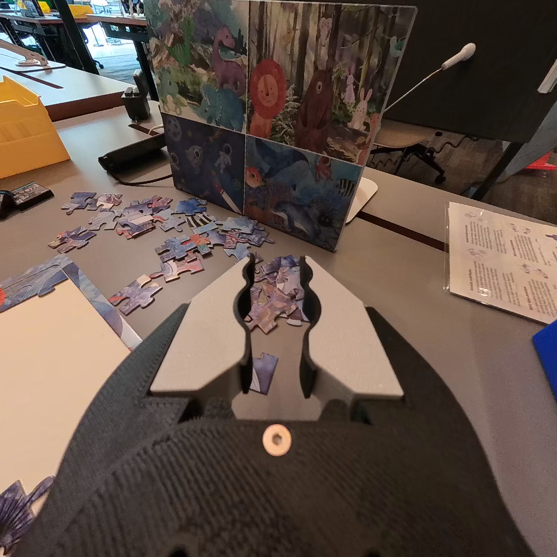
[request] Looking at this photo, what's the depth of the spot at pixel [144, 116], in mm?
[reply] 620 millimetres, roughly.
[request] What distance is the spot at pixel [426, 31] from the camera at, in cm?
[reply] 20.2 centimetres.
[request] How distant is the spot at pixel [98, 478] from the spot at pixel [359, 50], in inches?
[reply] It comes to 11.7 inches.
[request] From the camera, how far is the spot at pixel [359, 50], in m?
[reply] Around 0.197 metres.
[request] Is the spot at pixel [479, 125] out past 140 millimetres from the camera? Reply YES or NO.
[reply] YES
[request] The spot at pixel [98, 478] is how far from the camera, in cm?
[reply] Roughly 4.7 centimetres.
